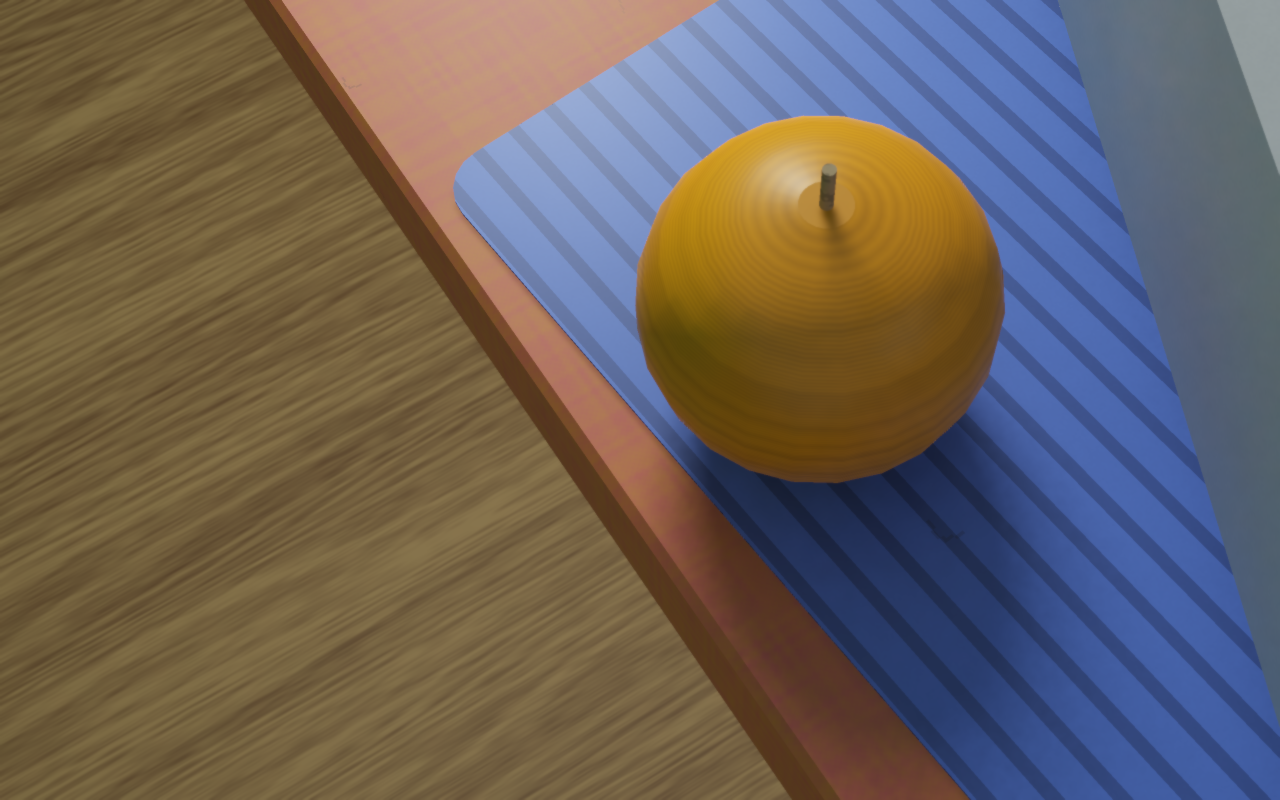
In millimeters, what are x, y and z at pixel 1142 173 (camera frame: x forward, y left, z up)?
(369, -99, 45)

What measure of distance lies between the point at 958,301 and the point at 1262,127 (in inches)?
2.21

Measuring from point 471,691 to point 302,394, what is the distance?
0.251 meters

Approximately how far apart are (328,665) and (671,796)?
236 mm

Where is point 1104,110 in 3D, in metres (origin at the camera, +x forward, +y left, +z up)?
(0.389, -0.097, 0.060)

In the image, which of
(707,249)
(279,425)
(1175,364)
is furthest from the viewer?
(279,425)

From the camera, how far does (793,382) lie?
0.314m

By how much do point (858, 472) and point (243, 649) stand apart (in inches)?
36.62

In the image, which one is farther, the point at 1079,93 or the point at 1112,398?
the point at 1079,93

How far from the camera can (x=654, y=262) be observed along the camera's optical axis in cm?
33.0

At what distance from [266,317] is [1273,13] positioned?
3.520 feet

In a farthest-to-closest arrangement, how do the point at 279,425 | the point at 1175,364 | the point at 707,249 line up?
the point at 279,425, the point at 1175,364, the point at 707,249

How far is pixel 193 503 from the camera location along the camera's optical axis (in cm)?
125.4

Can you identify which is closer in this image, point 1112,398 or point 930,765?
point 930,765

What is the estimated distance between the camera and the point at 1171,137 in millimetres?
349

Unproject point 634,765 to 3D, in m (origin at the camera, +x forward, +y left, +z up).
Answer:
(1.156, 0.003, -0.226)

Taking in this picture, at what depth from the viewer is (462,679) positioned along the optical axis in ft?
3.896

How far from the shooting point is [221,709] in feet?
3.885

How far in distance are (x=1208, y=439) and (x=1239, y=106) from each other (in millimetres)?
69

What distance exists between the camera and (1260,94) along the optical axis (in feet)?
1.006

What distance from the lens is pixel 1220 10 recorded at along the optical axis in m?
0.315

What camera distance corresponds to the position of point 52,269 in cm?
134.8

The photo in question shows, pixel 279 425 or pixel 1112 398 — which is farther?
pixel 279 425
